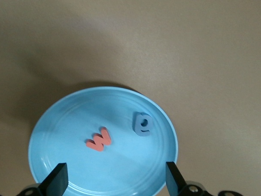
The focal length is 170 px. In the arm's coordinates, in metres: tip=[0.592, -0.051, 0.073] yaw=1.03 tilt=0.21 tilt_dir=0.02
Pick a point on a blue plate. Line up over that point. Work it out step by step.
Blue plate: pixel (66, 119)
Where the gripper would land: (113, 131)
Error right in the image ≈ -0.061 m
Error up in the image ≈ 0.022 m
Image right, in the arm's axes = (cos(yaw), sin(yaw)) = (cos(1.03), sin(1.03)) = (0.515, 0.857)
Image up, in the arm's axes = (-sin(yaw), cos(yaw)) = (-0.857, 0.515)
Move = error right * image right + error up * image up = -0.061 * (0.515, 0.857) + 0.022 * (-0.857, 0.515) = (-0.050, -0.041) m
Target = tip + move = (0.592, -0.051) + (-0.050, -0.041) = (0.542, -0.092) m
Distance to move = sqrt((-0.050)^2 + (-0.041)^2) = 0.065 m
Already lined up (within 0.02 m)? 0.065 >= 0.02, so no
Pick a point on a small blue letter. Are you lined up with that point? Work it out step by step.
Small blue letter: pixel (141, 124)
Where the gripper would land: (113, 131)
Error right in the image ≈ 0.040 m
Error up in the image ≈ 0.010 m
Image right, in the arm's axes = (cos(yaw), sin(yaw)) = (cos(1.03), sin(1.03)) = (0.515, 0.857)
Image up, in the arm's axes = (-sin(yaw), cos(yaw)) = (-0.857, 0.515)
Move = error right * image right + error up * image up = 0.040 * (0.515, 0.857) + 0.010 * (-0.857, 0.515) = (0.012, 0.039) m
Target = tip + move = (0.592, -0.051) + (0.012, 0.039) = (0.604, -0.012) m
Distance to move = sqrt(0.012^2 + 0.039^2) = 0.041 m
Lined up (within 0.02 m)? 0.041 >= 0.02, so no
